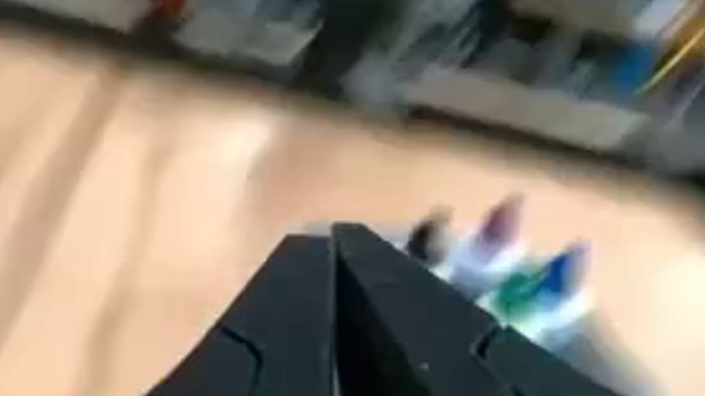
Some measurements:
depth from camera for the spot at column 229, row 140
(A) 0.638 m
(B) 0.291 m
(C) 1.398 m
A
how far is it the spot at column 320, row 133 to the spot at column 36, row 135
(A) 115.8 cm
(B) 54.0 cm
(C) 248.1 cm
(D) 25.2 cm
D
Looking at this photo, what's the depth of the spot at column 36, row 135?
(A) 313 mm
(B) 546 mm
B
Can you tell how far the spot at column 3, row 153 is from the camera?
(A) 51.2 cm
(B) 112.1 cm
A
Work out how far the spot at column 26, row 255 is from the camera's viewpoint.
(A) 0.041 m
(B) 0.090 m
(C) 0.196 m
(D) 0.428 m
D
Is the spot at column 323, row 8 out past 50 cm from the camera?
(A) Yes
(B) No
A
